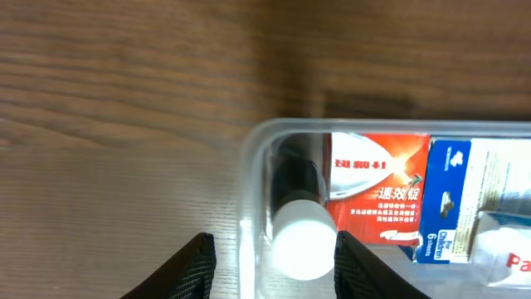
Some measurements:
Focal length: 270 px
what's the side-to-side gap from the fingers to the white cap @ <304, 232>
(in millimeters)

Right: 17mm.

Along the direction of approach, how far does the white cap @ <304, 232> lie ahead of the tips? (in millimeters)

19mm.

